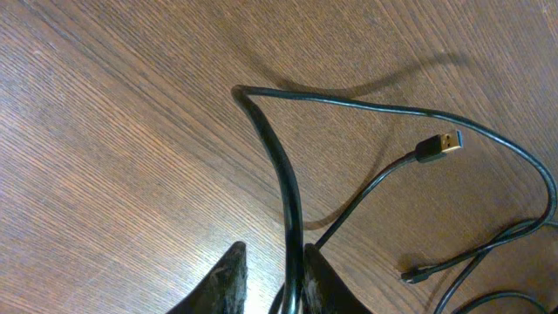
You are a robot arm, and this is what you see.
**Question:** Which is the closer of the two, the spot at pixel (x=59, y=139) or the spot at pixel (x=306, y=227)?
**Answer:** spot at pixel (x=59, y=139)

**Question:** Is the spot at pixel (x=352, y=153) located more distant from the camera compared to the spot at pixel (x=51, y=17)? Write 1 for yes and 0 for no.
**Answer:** 1

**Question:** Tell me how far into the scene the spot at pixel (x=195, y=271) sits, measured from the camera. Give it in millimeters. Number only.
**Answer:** 231

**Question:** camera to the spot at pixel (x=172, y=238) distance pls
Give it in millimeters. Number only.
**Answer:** 219

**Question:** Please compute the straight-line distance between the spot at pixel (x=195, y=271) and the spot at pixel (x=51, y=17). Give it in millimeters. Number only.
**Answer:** 200

